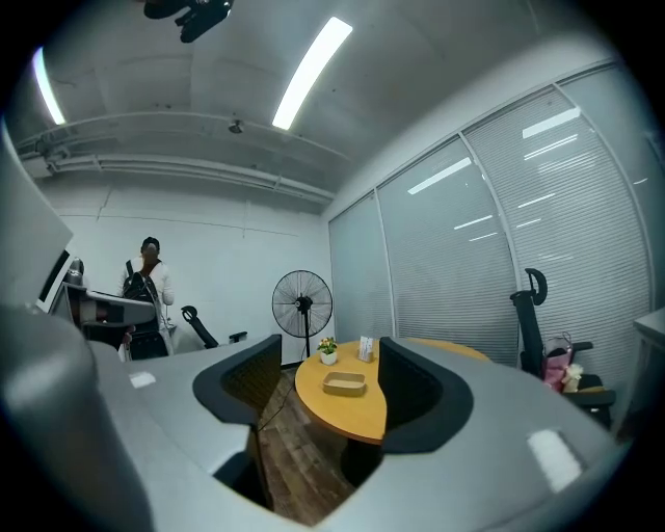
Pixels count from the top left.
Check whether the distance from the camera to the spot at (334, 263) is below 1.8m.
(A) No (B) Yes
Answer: A
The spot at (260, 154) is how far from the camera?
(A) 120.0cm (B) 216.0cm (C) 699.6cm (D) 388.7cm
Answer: B
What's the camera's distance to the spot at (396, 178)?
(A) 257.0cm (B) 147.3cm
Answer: B
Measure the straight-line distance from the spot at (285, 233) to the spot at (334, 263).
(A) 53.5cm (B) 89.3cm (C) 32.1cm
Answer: B
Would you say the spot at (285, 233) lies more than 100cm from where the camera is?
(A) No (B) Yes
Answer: B
